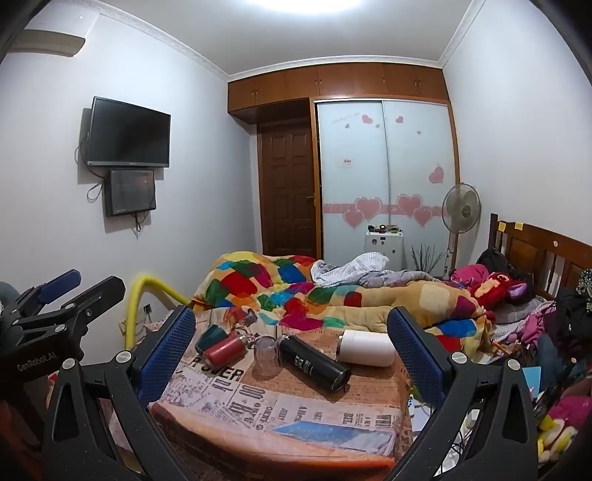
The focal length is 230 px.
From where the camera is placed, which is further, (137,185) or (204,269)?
(204,269)

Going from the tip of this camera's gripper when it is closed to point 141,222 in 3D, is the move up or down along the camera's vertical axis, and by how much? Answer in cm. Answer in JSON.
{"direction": "up", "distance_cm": 19.5}

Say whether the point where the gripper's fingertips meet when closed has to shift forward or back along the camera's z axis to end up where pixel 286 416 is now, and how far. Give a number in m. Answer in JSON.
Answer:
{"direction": "forward", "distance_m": 0.245}

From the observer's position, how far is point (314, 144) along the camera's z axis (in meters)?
2.236

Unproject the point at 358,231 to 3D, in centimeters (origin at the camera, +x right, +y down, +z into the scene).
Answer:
(73.8, -13.8, 233.3)

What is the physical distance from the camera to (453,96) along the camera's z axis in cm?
153.4

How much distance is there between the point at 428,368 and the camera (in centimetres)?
6.8

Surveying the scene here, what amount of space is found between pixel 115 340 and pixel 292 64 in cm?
309.1

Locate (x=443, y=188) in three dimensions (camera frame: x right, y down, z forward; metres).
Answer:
(1.620, -0.594, 1.944)

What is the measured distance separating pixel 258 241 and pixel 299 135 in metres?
1.643

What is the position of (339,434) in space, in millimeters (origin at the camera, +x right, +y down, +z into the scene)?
(97, 359, 315)

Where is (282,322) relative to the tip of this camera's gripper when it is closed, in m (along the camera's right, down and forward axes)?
(-0.025, 0.264, 0.723)

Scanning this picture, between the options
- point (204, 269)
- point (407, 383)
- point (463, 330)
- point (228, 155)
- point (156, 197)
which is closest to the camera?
point (407, 383)

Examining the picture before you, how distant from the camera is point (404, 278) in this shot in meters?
0.945

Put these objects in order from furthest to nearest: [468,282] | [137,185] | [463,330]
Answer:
[137,185] → [468,282] → [463,330]

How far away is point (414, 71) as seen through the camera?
5.533 feet

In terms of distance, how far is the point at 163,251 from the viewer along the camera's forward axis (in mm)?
1617

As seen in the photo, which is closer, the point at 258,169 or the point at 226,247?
the point at 226,247

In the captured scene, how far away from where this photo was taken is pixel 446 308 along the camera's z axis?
0.698m

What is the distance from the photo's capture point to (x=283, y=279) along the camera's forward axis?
127.1 cm

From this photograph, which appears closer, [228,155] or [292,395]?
[292,395]

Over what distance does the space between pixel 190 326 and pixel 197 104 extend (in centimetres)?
241.9

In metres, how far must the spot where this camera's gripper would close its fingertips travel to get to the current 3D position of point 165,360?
0.075

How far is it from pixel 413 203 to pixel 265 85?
83.61 inches

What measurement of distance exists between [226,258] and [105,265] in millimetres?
816

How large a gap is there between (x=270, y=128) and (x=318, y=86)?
1.099 metres

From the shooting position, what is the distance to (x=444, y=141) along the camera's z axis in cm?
182.5
